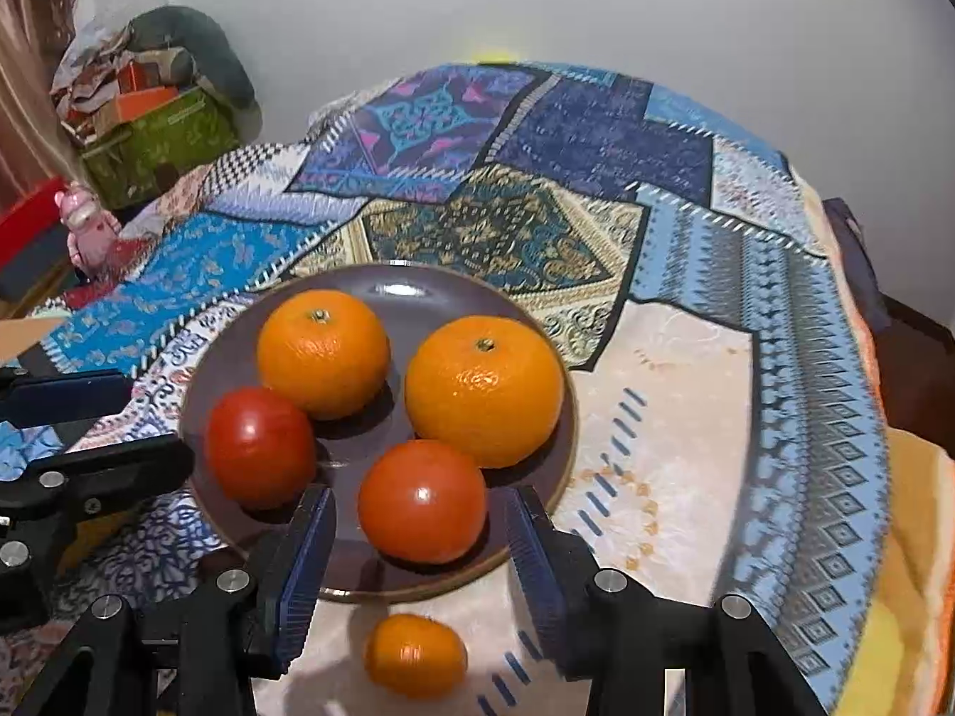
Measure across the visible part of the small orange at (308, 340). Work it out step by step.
Actual size ≈ 6.2 cm
Edge pixels: (270, 315), (380, 388)
Size in the image = √((380 − 270)² + (388 − 315)²) = 132 px
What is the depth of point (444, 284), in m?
0.254
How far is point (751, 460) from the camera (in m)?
0.155
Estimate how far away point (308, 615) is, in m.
0.086
